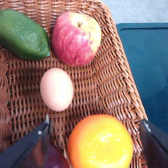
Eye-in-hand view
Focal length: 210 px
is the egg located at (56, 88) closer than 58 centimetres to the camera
Yes
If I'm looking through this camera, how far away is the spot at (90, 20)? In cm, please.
29.0 centimetres
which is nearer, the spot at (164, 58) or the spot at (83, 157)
The spot at (83, 157)
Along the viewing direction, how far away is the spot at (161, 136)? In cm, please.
10.1 centimetres
